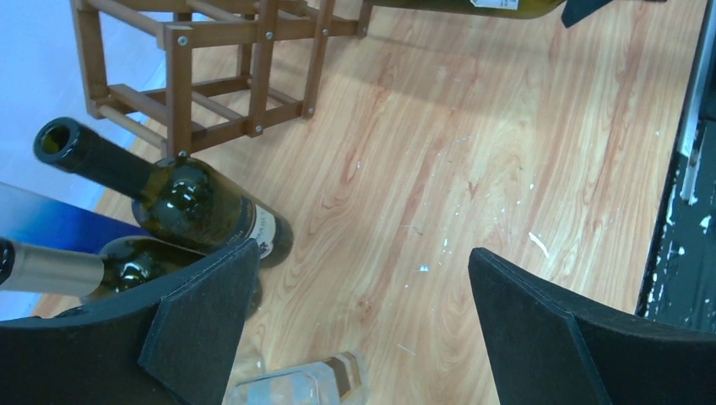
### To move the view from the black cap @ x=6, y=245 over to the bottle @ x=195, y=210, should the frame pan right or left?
Right.

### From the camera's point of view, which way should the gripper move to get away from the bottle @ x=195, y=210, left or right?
Right.

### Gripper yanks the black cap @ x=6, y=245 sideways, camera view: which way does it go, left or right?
Right.

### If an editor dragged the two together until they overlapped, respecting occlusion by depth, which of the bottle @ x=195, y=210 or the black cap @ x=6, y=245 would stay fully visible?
The black cap.

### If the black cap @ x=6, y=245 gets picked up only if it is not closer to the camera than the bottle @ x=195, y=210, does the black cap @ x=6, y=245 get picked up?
No.

